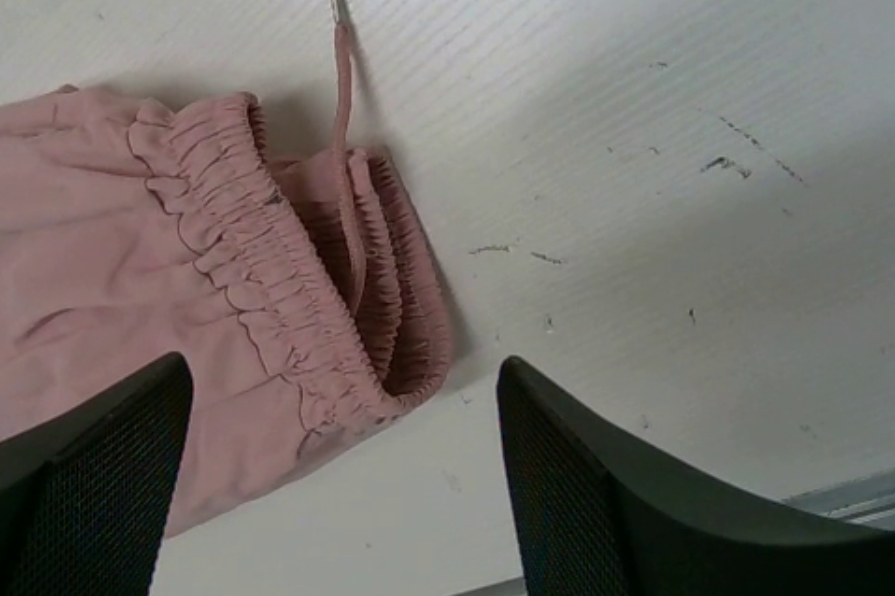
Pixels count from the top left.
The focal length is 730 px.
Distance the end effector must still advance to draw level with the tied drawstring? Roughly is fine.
0.11 m ahead.

